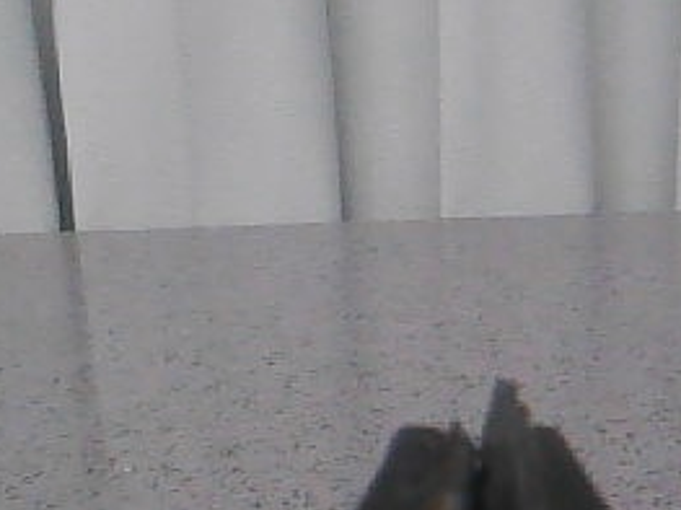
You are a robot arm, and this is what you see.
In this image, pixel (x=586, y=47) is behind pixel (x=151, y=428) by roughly 23cm.
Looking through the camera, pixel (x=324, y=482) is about 40cm away.
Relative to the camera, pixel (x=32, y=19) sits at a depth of 73cm.
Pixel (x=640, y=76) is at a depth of 70cm.
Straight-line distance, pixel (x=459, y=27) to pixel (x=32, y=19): 24cm.
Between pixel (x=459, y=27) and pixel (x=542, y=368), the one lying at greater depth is pixel (x=459, y=27).
